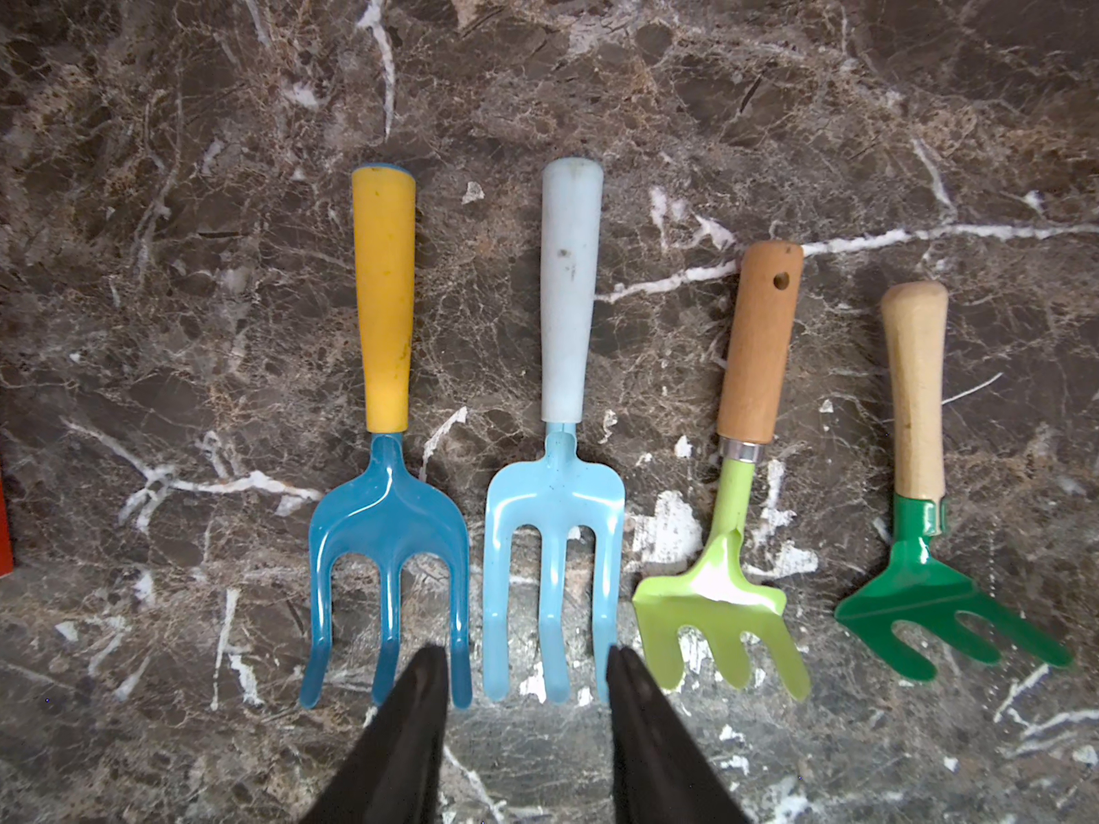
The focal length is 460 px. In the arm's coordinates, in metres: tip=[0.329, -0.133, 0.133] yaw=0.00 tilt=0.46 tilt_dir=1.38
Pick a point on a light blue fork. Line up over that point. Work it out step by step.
Light blue fork: at (555, 513)
Going straight down, the gripper lands at: (503, 526)
Offset right in the image: about 0.023 m
Offset up in the image: about 0.004 m
Image right, in the arm's axes = (cos(yaw), sin(yaw)) = (cos(0.00), sin(0.00)) = (1.000, 0.000)
Image up, in the arm's axes = (-sin(yaw), cos(yaw)) = (0.000, 1.000)
Move = offset right * image right + offset up * image up = 0.023 * (1.000, 0.000) + 0.004 * (0.000, 1.000) = (0.023, 0.004) m
Goal = tip + move = (0.329, -0.133) + (0.023, 0.004) = (0.352, -0.129) m
Length of the move = sqrt(0.023^2 + 0.004^2) = 0.023 m
Already lined up (within 0.02 m)? 0.023 >= 0.02, so no
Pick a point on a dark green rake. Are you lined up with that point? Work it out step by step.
Dark green rake: at (931, 606)
Going straight down, the gripper lands at: (503, 526)
Offset right in the image: about 0.199 m
Offset up in the image: about -0.039 m
Image right, in the arm's axes = (cos(yaw), sin(yaw)) = (cos(0.00), sin(0.00)) = (1.000, 0.000)
Image up, in the arm's axes = (-sin(yaw), cos(yaw)) = (0.000, 1.000)
Move = offset right * image right + offset up * image up = 0.199 * (1.000, 0.000) + (-0.039) * (0.000, 1.000) = (0.199, -0.039) m
Goal = tip + move = (0.329, -0.133) + (0.199, -0.039) = (0.528, -0.172) m
Length of the move = sqrt(0.199^2 + (-0.039)^2) = 0.203 m
Lined up (within 0.02 m)? 0.203 >= 0.02, so no
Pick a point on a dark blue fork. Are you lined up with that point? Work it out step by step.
Dark blue fork: at (390, 527)
Going straight down, the gripper lands at: (503, 526)
Offset right in the image: about -0.050 m
Offset up in the image: about 0.000 m
Image right, in the arm's axes = (cos(yaw), sin(yaw)) = (cos(0.00), sin(0.00)) = (1.000, 0.000)
Image up, in the arm's axes = (-sin(yaw), cos(yaw)) = (0.000, 1.000)
Move = offset right * image right + offset up * image up = -0.050 * (1.000, 0.000) + 0.000 * (0.000, 1.000) = (-0.050, 0.000) m
Goal = tip + move = (0.329, -0.133) + (-0.050, 0.000) = (0.279, -0.133) m
Length of the move = sqrt((-0.050)^2 + 0.000^2) = 0.050 m
Lined up (within 0.02 m)? 0.050 >= 0.02, so no
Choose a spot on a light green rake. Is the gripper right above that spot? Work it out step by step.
Light green rake: at (716, 606)
Going straight down, the gripper lands at: (503, 526)
Offset right in the image: about 0.100 m
Offset up in the image: about -0.039 m
Image right, in the arm's axes = (cos(yaw), sin(yaw)) = (cos(0.00), sin(0.00)) = (1.000, 0.000)
Image up, in the arm's axes = (-sin(yaw), cos(yaw)) = (0.000, 1.000)
Move = offset right * image right + offset up * image up = 0.100 * (1.000, 0.000) + (-0.039) * (0.000, 1.000) = (0.100, -0.039) m
Goal = tip + move = (0.329, -0.133) + (0.100, -0.039) = (0.429, -0.172) m
Length of the move = sqrt(0.100^2 + (-0.039)^2) = 0.107 m
Lined up (within 0.02 m)? 0.107 >= 0.02, so no
